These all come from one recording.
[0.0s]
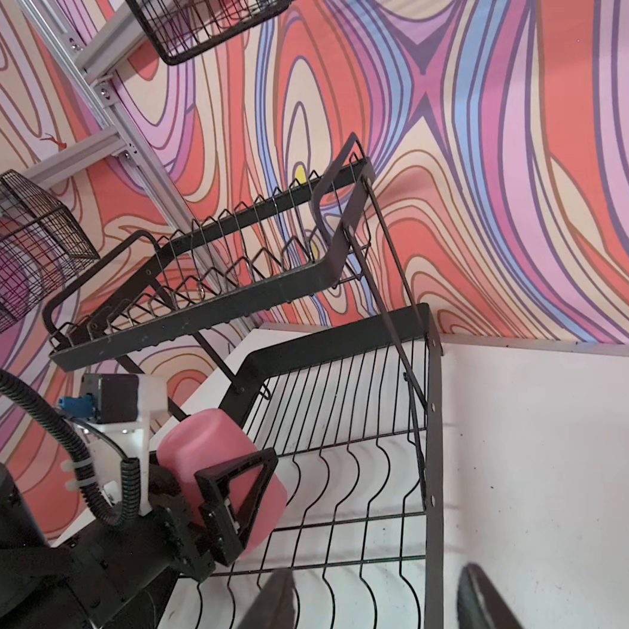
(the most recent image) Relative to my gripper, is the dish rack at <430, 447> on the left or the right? right
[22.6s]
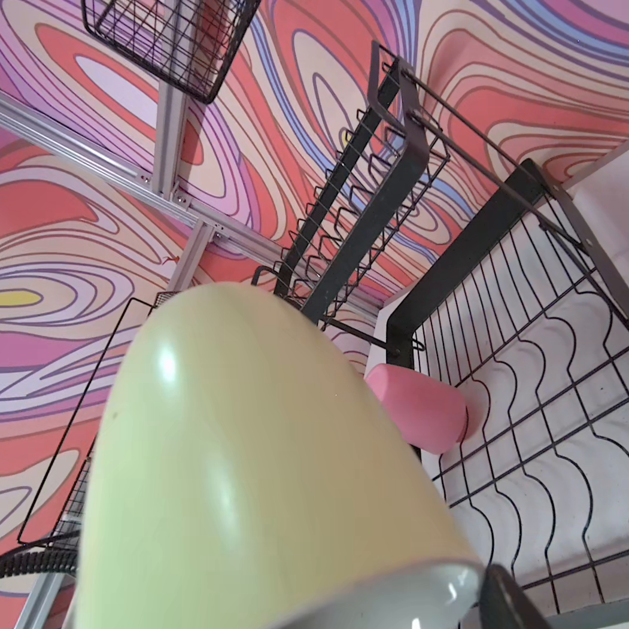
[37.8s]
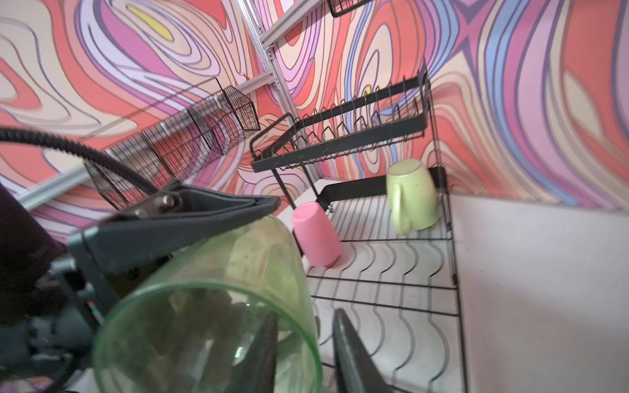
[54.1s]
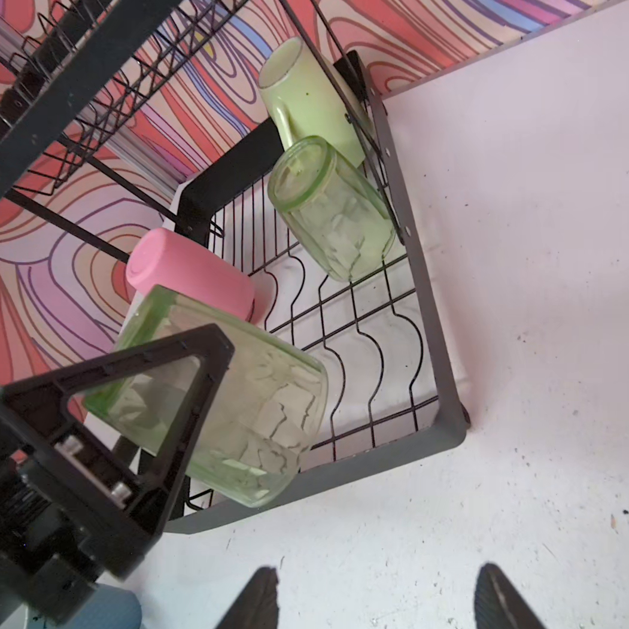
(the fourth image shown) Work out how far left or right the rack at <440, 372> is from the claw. 4.8 centimetres to the right
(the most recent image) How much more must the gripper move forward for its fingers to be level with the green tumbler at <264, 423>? 9.2 centimetres
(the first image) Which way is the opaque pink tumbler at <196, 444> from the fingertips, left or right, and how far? 13.1 centimetres to the left
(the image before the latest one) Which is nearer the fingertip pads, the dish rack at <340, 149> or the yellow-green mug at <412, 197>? the dish rack
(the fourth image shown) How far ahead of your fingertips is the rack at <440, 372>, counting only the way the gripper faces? 15.8 centimetres
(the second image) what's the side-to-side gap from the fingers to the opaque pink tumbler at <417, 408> 5.6 centimetres to the right
